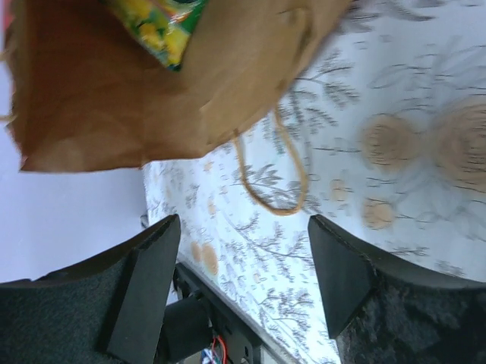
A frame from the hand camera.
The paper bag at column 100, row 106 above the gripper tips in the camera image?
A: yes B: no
A
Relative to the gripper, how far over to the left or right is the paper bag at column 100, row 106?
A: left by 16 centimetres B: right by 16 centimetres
A
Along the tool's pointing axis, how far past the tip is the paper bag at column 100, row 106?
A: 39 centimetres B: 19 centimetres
B
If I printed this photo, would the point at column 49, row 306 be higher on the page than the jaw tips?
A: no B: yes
A
